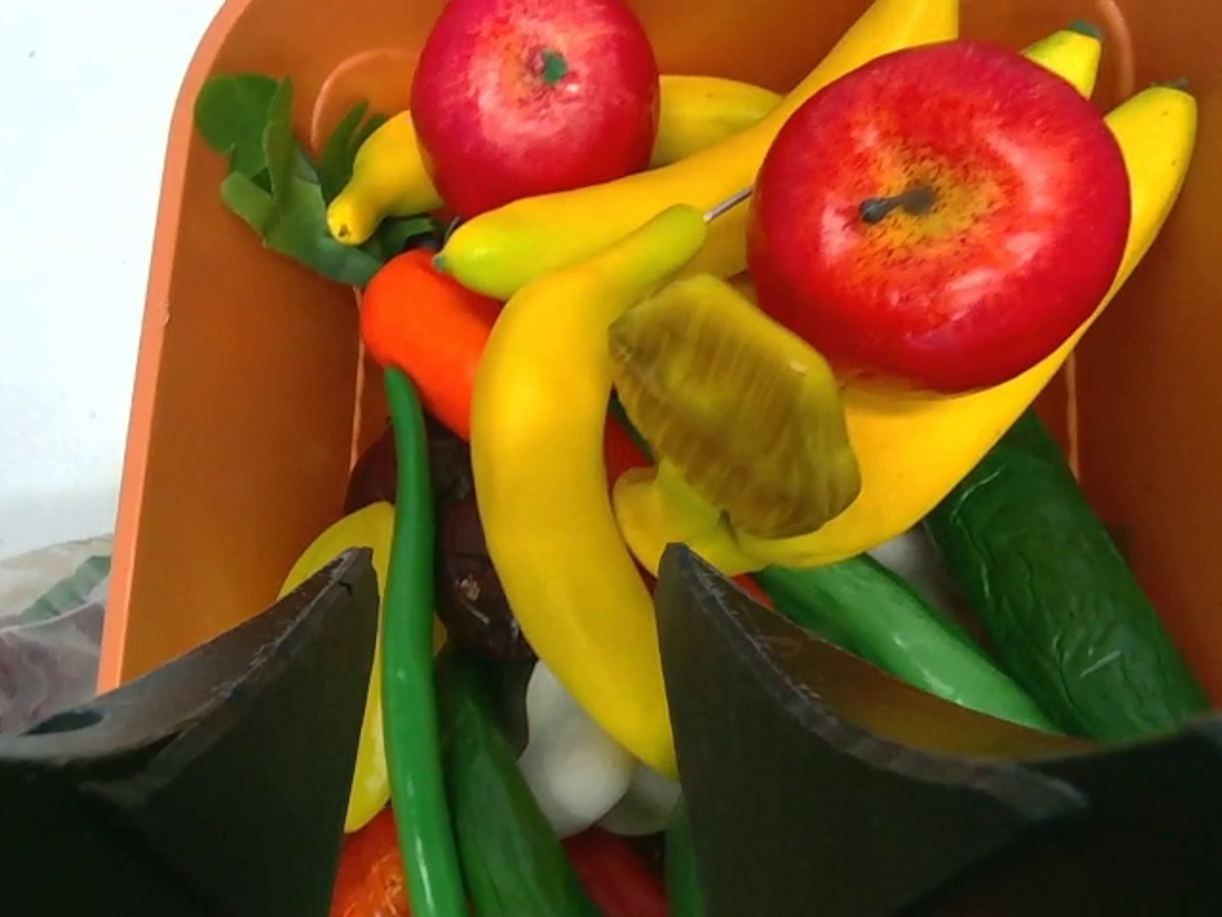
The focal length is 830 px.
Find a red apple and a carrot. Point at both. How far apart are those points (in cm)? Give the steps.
Red apple: at (940, 199), depth ≈ 16.2 cm
Carrot: at (428, 319), depth ≈ 25.2 cm
Difference in the image plane ≈ 11.1 cm
Depth difference = 25.2 - 16.2 = 9.0 cm
Straight-line distance = sqrt(difference in the image plane^2 + depth difference^2) = sqrt(11.1^2 + 9.0^2) = 14.3 cm
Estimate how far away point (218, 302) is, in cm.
24.2
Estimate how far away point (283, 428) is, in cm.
27.5
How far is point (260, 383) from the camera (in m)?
0.26
